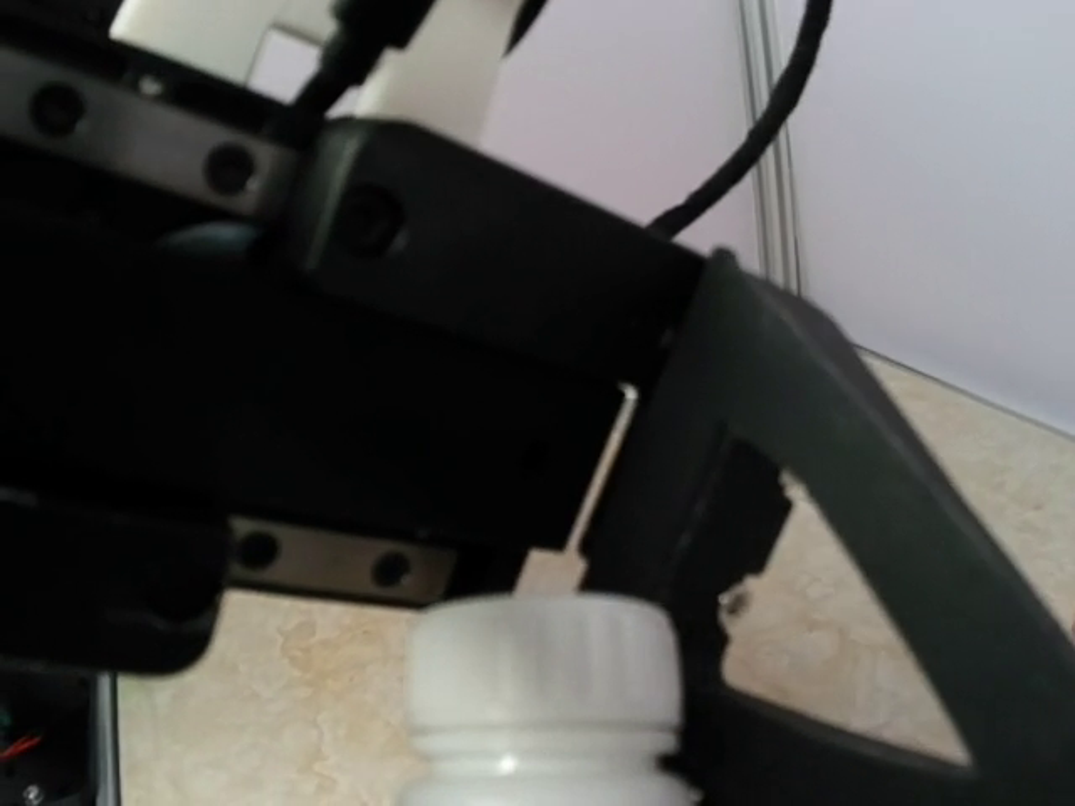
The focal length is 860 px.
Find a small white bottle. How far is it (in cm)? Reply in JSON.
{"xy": [546, 704], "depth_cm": 7.6}
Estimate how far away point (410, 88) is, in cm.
10.0
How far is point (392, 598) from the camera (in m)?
0.120
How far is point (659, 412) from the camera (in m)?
0.111
